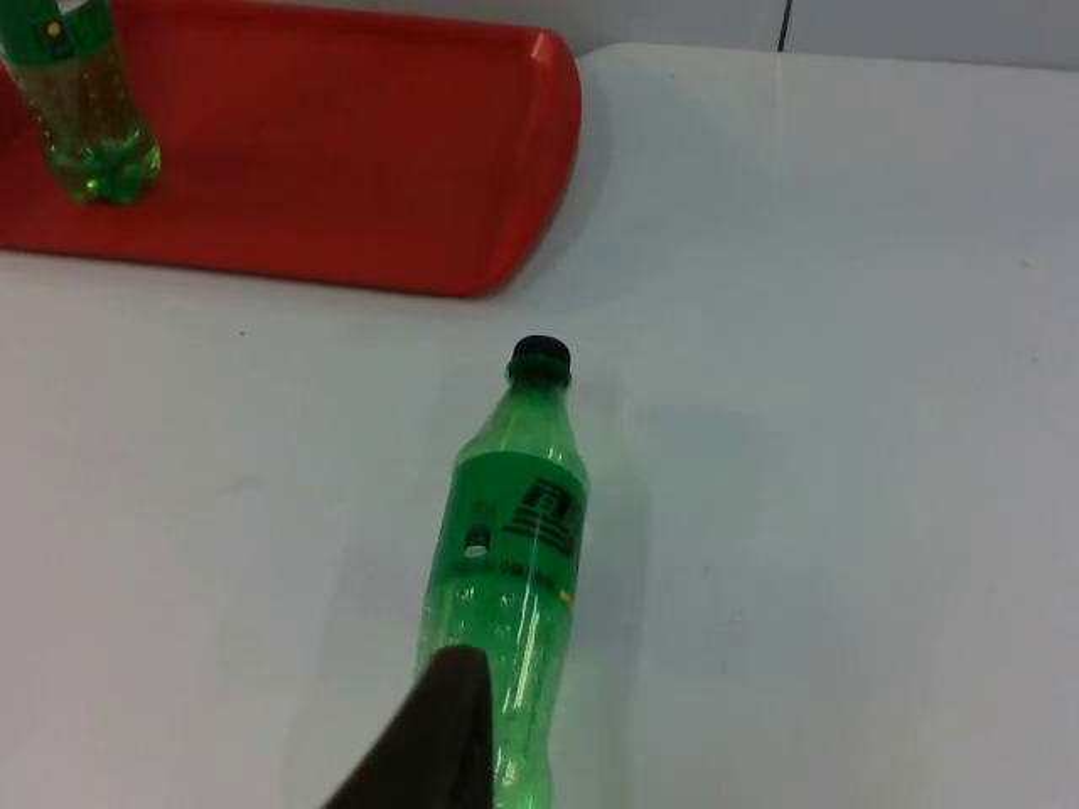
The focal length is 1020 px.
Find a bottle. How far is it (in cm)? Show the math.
Pixel: (503, 568)
Endpoints: (433, 562), (575, 579)
Apparent size = √((575 - 433)² + (579 - 562)²) = 143 px
Physical size ≈ 5.7 cm
Distance = focal length × physical size / apparent size = 1020 × 5.7 / 143 = 40.7 cm
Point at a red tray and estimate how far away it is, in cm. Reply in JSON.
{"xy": [346, 147], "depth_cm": 64.4}
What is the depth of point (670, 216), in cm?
61.0
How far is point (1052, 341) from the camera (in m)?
0.548
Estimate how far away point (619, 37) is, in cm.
73.1
